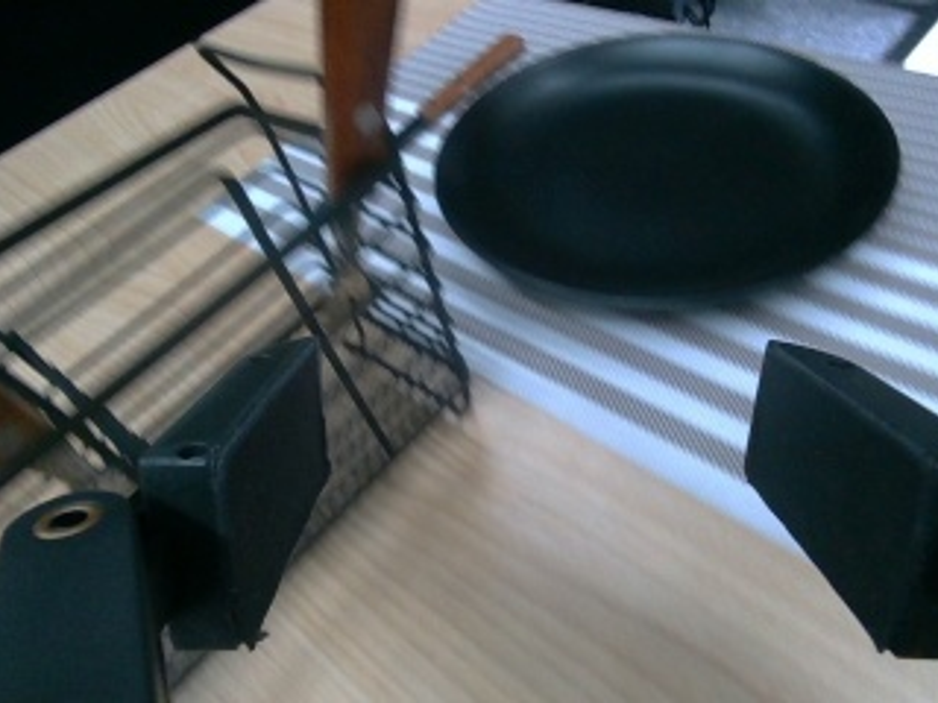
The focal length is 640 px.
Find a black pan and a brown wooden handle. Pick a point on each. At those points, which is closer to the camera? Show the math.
Black pan: pixel (666, 168), depth: about 32.0 cm
Brown wooden handle: pixel (502, 51), depth: about 42.0 cm
Comparison: 32.0 < 42.0
Answer: black pan
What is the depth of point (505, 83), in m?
0.36
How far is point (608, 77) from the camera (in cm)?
36.2
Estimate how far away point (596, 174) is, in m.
0.33
